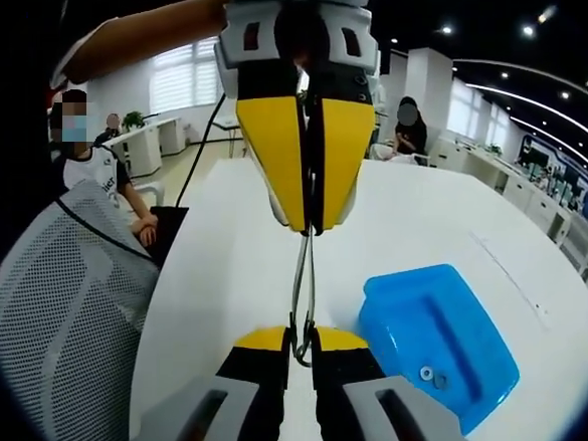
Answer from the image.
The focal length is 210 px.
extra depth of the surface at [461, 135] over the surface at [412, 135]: 66 in
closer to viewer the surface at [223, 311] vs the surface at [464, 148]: the surface at [223, 311]
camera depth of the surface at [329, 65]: 3 in
